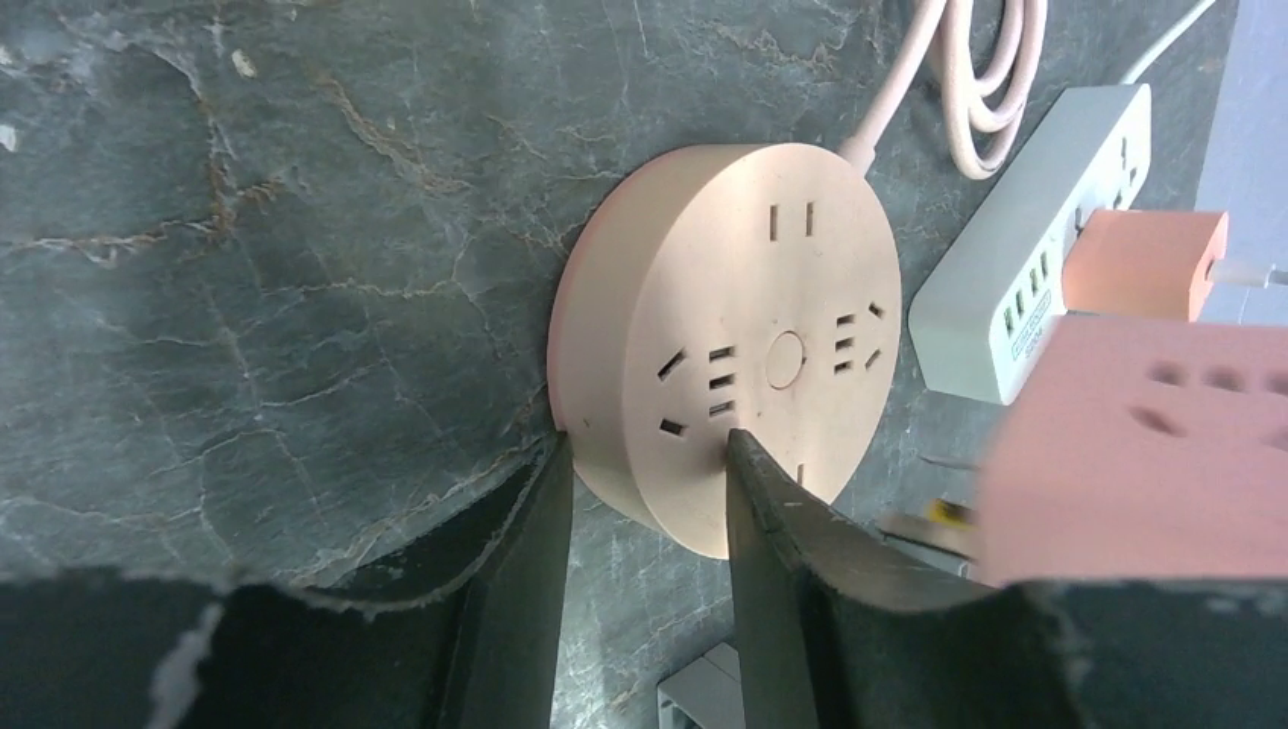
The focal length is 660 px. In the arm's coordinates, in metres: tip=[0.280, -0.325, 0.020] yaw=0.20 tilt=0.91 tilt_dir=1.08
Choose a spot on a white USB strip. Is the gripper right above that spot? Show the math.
White USB strip: pixel (1019, 274)
Spot straight below the gripper: (645, 448)
Error right in the picture ≈ 0.160 m
Error up in the picture ≈ 0.031 m
Picture right, in the arm's axes = (cos(yaw), sin(yaw)) = (cos(0.20), sin(0.20)) = (0.980, 0.199)
Picture up, in the arm's axes = (-sin(yaw), cos(yaw)) = (-0.199, 0.980)
Move = error right × picture right + error up × picture up = 0.160 × (0.980, 0.199) + 0.031 × (-0.199, 0.980) = (0.151, 0.062) m
Goal = tip + move = (0.280, -0.325) + (0.151, 0.062) = (0.431, -0.263) m
Length of the move = √(0.151² + 0.062²) = 0.163 m
Lined up (within 0.02 m)? 0.163 ≥ 0.02, so no
